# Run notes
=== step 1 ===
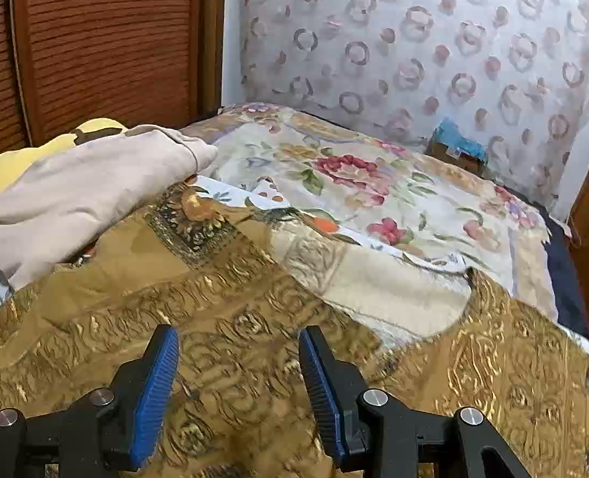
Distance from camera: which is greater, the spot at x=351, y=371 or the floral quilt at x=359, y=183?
the floral quilt at x=359, y=183

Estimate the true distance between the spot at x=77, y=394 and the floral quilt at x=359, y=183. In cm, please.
approx. 90.2 centimetres

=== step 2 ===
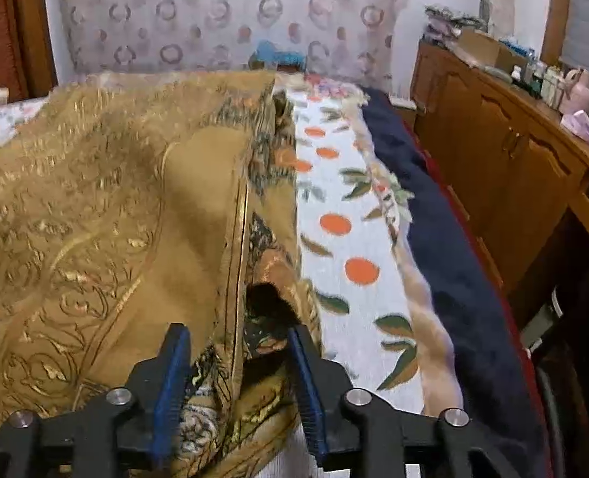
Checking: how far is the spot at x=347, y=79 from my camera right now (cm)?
approx. 192.2 centimetres

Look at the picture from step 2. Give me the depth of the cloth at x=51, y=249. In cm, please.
approx. 15.0 centimetres

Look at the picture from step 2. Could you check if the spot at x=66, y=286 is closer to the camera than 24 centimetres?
yes

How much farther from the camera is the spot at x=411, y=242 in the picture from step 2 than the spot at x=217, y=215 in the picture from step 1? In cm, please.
35.8 centimetres

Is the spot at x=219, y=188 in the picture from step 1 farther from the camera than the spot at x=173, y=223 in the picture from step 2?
yes

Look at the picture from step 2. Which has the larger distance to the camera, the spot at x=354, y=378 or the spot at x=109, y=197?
the spot at x=109, y=197

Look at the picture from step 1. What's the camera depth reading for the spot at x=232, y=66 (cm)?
approx. 198.4 centimetres

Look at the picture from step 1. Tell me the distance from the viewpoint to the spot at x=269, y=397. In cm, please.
approx. 15.8 centimetres

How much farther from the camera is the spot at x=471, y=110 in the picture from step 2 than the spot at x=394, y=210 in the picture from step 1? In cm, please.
44.3 centimetres

